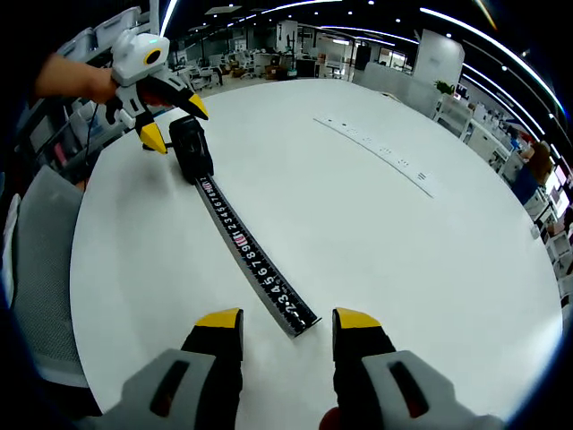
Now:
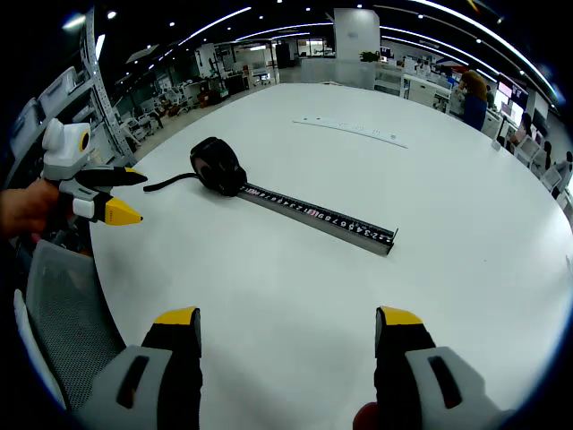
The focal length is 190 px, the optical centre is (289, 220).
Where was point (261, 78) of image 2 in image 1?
[334, 71]
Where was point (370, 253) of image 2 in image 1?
[279, 320]
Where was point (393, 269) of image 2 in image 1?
[295, 354]
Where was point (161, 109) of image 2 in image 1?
[227, 68]
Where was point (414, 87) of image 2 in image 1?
[476, 135]
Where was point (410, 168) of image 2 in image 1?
[419, 227]
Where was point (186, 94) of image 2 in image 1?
[255, 61]
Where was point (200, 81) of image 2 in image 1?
[273, 53]
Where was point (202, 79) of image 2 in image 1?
[275, 52]
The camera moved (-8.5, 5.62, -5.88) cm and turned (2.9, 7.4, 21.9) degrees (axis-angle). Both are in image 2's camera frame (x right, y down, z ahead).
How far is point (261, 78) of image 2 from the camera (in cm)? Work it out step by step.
Match in image 1: (334, 71)
Lens distortion: too large to triangulate
Estimated depth ≈ 449.7 cm
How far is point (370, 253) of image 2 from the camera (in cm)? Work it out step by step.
Match in image 1: (279, 320)
Lens distortion: too large to triangulate
Estimated depth ≈ 20.1 cm
